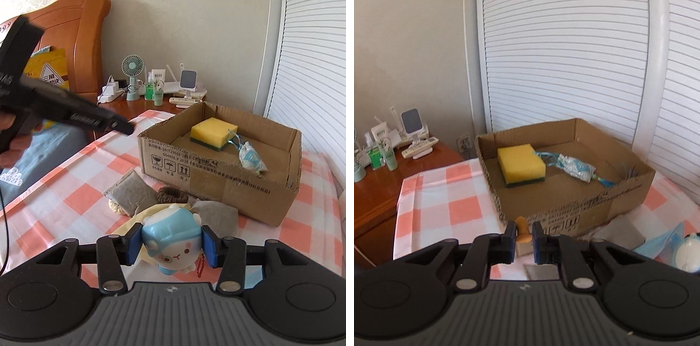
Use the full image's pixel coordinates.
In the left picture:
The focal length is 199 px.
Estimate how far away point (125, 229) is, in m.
0.235
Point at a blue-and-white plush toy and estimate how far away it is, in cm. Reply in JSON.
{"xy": [173, 240], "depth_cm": 11.8}
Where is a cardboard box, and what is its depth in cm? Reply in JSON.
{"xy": [205, 178], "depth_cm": 27.9}
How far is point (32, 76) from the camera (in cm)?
51.1
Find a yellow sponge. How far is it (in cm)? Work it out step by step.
Location: (212, 133)
Edge pixels: (194, 125), (230, 139)
Size in the image = sqrt((230 - 194)^2 + (139 - 125)^2) = 39 px
Real size: about 7.8 cm
Depth = focal length * real size / size in the image = 199 * 7.8 / 39 = 39.8 cm
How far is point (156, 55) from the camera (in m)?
0.852
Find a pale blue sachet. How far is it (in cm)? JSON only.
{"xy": [252, 158], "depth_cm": 32.8}
